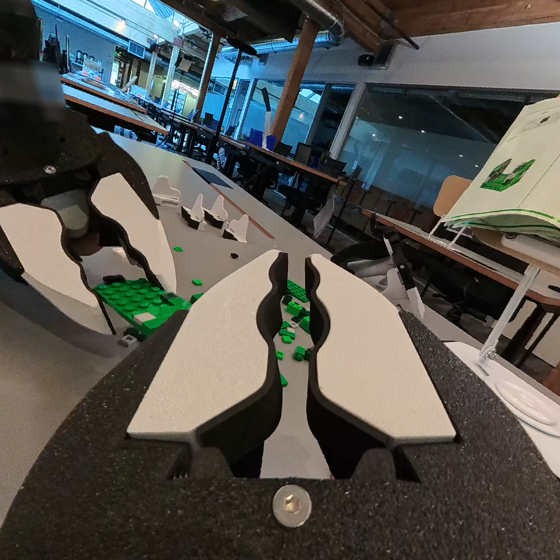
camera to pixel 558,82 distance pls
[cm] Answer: Its depth is about 318 centimetres.
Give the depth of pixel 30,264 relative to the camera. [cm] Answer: It's roughly 19 centimetres from the lens.
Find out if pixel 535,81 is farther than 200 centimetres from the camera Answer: yes
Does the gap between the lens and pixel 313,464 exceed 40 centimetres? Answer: no
